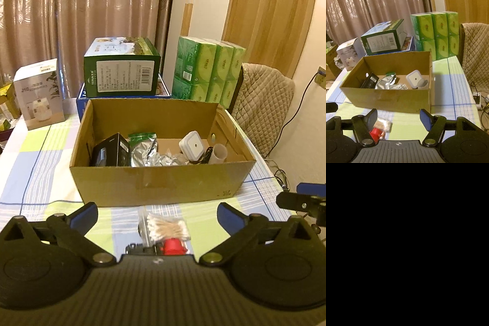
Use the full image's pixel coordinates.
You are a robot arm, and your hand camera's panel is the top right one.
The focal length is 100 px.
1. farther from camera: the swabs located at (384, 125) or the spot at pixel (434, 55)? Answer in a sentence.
Of the pair the swabs located at (384, 125) and the spot at pixel (434, 55), the one farther out is the spot at pixel (434, 55).
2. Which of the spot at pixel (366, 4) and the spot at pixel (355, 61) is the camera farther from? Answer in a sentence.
Of the spot at pixel (366, 4) and the spot at pixel (355, 61), the camera is farther from the spot at pixel (366, 4).
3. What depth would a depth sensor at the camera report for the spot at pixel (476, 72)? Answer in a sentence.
The spot at pixel (476, 72) appears at a camera distance of 67.9 cm.
